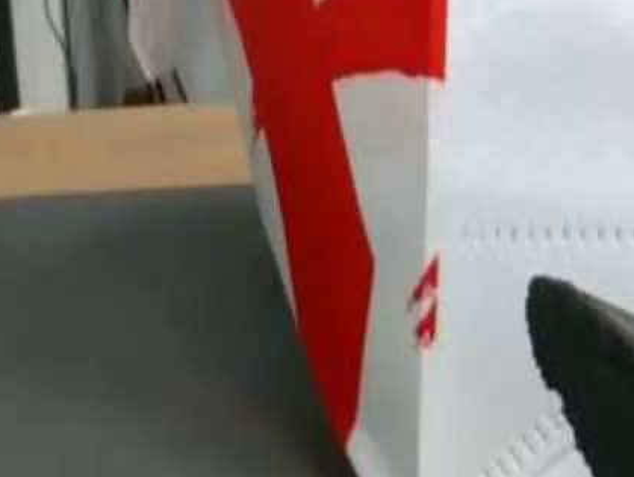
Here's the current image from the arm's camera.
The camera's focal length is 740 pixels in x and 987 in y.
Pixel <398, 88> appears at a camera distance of 24 cm.
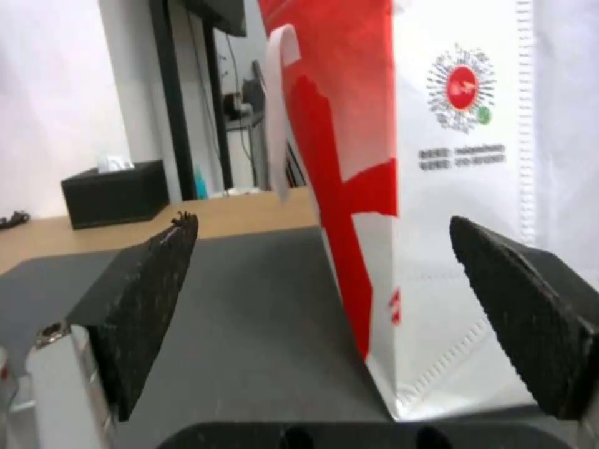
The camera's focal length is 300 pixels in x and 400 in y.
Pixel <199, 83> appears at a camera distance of 127 cm.
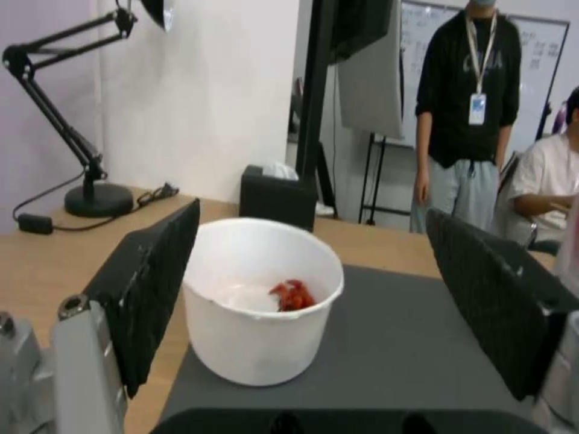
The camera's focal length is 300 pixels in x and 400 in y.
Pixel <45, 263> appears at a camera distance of 51 cm.
